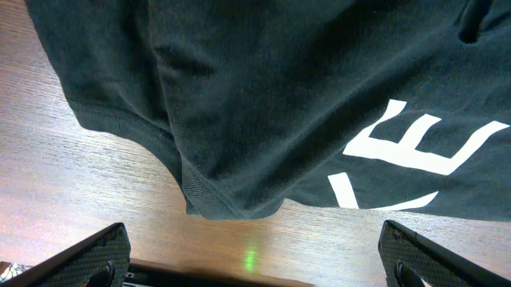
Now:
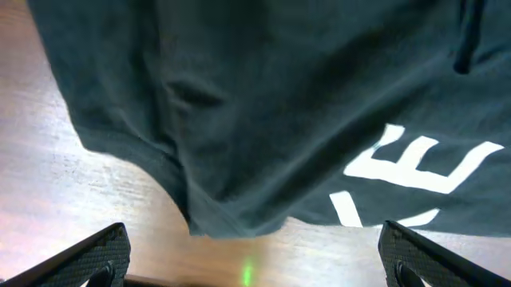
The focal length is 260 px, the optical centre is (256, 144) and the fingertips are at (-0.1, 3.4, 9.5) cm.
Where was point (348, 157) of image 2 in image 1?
[348, 134]
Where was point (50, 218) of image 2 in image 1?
[52, 200]
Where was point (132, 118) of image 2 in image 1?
[127, 92]
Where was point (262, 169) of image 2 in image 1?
[257, 145]
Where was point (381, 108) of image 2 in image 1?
[384, 80]
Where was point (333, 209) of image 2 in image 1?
[331, 190]
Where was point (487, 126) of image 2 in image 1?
[494, 102]
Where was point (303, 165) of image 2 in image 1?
[301, 142]
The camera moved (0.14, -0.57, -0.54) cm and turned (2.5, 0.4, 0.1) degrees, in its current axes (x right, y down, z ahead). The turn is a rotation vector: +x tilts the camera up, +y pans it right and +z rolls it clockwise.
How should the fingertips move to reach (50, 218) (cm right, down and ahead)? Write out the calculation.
In image 1: (52, 200)
Lens distortion: small
Without the rotation = (52, 200) rotated by (-2.5, -0.4, -0.1) degrees = (47, 213)
Shift in y = 213 - 218 = -5 px, too small to triangulate
Depth ≈ 24.0 cm
Right of the camera ≈ -19.3 cm
Down from the camera ≈ 6.9 cm
Offset = (right, down, depth) - fingertips = (-19.3, 6.9, 24.0) - (-0.1, 3.4, 9.5) = (-19.2, 3.5, 14.5) cm
Is that point where the fingertips would close? no
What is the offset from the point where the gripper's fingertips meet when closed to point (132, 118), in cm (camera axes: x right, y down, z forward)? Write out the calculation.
In image 1: (127, 92)
Lens distortion: small, but the point shifts too little to triangulate reliably
Depth ≈ 15.4 cm
Right of the camera = (x - centre x) · depth / focal length = (132 - 256) · 15.4 / 260 = -7.3 cm
Down from the camera = (y - centre y) · depth / focal length = (118 - 144) · 15.4 / 260 = -1.5 cm
Offset = (right, down, depth) - fingertips = (-7.3, -1.5, 15.4) - (-0.1, 3.4, 9.5) = (-7.2, -4.9, 5.9) cm
Is that point where the fingertips would close? no
